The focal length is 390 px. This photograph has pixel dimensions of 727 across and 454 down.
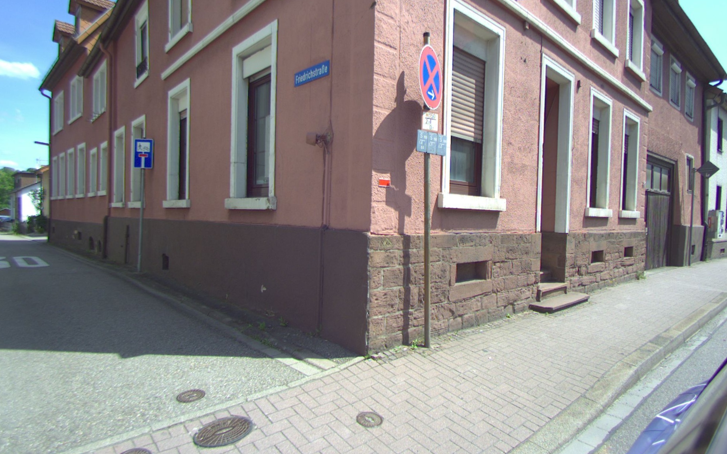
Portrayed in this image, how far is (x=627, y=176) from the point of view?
31.6 feet

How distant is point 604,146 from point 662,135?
490 centimetres

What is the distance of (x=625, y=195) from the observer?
874 cm

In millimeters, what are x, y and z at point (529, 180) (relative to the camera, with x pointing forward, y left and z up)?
(5779, -2412, 648)

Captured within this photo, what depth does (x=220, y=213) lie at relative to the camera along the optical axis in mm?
6126

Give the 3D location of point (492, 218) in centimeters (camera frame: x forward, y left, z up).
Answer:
(515, -167, 11)

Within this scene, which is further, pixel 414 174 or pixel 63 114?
pixel 63 114

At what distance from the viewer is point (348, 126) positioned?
12.9 feet

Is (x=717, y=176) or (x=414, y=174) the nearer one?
(x=414, y=174)

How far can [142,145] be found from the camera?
8581 mm

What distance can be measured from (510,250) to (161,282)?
6062mm

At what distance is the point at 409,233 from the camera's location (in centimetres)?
402

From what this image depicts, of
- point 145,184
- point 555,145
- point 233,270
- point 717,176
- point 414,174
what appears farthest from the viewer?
point 717,176

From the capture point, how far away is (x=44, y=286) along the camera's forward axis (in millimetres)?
6691

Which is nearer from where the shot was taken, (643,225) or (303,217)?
(303,217)

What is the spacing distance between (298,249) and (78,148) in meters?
16.5

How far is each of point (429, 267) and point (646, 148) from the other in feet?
28.4

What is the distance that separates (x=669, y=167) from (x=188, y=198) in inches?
552

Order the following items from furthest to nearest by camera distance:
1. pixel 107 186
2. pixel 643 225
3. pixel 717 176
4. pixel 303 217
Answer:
1. pixel 717 176
2. pixel 107 186
3. pixel 643 225
4. pixel 303 217

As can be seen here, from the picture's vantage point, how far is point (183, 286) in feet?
22.5

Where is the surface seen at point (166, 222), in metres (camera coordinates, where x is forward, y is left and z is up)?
(7.87, 4.01, 0.10)

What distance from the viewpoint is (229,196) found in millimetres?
5852

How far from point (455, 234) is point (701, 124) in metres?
15.2
